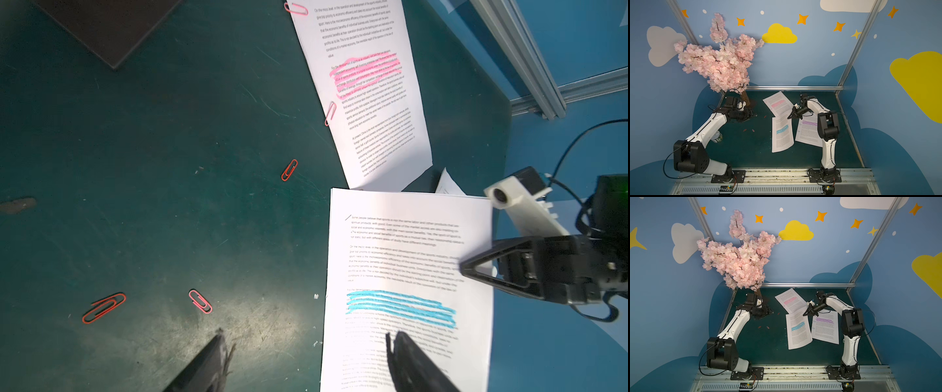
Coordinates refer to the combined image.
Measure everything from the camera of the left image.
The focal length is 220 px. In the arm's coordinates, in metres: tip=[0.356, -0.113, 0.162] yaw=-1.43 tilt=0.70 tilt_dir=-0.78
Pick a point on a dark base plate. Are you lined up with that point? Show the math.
Dark base plate: pixel (108, 30)
Spot straight below the gripper: (225, 258)
Error right in the picture ~ -0.078 m
Error up in the picture ~ 0.170 m
Picture right, in the arm's axes = (cos(yaw), sin(yaw)) = (cos(-1.43), sin(-1.43)) = (0.140, -0.990)
Picture up, in the arm's axes = (-sin(yaw), cos(yaw)) = (0.990, 0.140)
Move = error right * picture right + error up * picture up = -0.078 * (0.140, -0.990) + 0.170 * (0.990, 0.140) = (0.157, 0.101) m
Goal = tip + move = (0.356, -0.113) + (0.157, 0.101) = (0.513, -0.012) m
Distance to move = sqrt(0.157**2 + 0.101**2) = 0.187 m
Lined up (within 0.02 m)? 0.187 >= 0.02, so no
